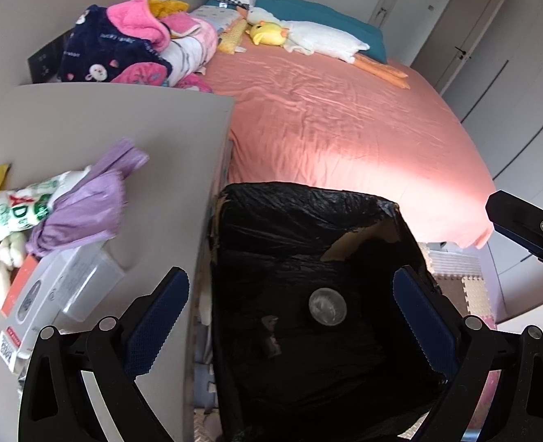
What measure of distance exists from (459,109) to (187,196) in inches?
107.94

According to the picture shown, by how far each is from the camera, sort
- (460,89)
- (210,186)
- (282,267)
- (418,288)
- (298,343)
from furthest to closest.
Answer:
1. (460,89)
2. (282,267)
3. (298,343)
4. (210,186)
5. (418,288)

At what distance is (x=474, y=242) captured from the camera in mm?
1157

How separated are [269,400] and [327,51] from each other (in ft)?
5.21

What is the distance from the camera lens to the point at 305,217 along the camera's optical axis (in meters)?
0.42

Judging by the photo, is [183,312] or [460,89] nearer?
[183,312]

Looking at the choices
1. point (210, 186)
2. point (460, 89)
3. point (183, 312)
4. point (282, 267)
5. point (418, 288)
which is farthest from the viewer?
point (460, 89)

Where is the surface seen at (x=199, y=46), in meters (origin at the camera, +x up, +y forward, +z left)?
(0.552, 0.644, 0.247)

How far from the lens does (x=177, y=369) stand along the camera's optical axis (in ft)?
0.51

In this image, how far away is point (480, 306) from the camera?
1.13 m

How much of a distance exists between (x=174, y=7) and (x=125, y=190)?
2.498 feet

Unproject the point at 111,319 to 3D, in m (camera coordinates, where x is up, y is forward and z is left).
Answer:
(-0.035, 0.070, 0.056)

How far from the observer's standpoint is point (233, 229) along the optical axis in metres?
0.42

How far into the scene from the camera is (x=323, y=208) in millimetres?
413

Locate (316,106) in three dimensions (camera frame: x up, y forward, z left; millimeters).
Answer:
(444, 897, -170)

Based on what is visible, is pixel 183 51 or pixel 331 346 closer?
pixel 331 346

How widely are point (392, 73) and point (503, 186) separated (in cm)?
128.8

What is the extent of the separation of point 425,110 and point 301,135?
996 mm

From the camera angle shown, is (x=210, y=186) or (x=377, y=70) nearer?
(x=210, y=186)

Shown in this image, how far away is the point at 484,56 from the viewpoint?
135.4cm

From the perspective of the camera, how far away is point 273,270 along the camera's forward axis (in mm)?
505

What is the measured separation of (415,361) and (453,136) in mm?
1350

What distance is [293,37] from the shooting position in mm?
1141
